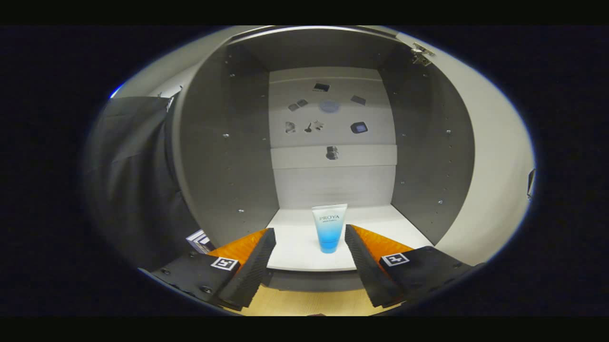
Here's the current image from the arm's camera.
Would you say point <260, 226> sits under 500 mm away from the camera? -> Yes
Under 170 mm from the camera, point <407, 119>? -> No
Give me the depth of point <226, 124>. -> Approx. 233 mm
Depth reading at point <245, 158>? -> Approx. 305 mm
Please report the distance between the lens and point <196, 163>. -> Approx. 169 mm
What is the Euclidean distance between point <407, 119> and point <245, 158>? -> Approx. 404 mm
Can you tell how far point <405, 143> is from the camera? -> Approx. 352 mm
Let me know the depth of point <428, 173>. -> Approx. 267 mm
